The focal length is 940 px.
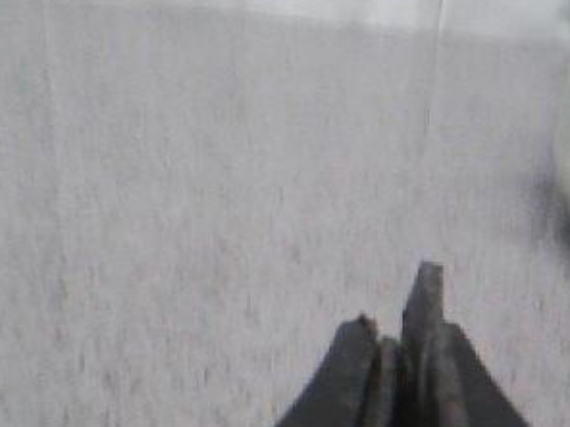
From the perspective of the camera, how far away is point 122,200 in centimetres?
41.3

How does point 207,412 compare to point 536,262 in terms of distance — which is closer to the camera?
point 207,412

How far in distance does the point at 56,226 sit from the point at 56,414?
0.413 feet

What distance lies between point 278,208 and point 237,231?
0.100 ft

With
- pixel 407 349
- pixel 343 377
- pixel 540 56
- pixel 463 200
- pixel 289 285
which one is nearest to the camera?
pixel 343 377

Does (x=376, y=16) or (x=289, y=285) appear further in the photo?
(x=376, y=16)

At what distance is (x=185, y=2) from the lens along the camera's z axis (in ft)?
2.548

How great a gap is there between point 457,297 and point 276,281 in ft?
0.218

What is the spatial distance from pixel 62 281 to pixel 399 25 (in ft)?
1.606

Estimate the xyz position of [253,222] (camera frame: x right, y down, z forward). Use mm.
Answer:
(-13, 4, 398)

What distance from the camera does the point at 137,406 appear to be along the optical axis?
278 mm

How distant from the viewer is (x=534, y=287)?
35.1cm

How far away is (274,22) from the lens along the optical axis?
74.9 cm

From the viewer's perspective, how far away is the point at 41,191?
418mm

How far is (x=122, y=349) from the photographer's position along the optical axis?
0.306 meters

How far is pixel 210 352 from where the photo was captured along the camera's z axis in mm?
305

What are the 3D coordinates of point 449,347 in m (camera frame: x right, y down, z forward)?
(0.020, 0.016, 0.112)

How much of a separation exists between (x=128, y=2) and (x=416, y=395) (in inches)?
27.83

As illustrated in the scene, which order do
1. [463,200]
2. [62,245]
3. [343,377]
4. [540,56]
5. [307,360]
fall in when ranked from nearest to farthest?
[343,377]
[307,360]
[62,245]
[463,200]
[540,56]

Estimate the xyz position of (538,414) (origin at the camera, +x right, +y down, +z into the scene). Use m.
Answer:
(0.075, 0.060, 0.277)

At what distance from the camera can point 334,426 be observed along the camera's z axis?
0.305ft

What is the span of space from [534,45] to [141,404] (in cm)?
54.9

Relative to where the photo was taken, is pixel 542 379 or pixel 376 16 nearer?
pixel 542 379
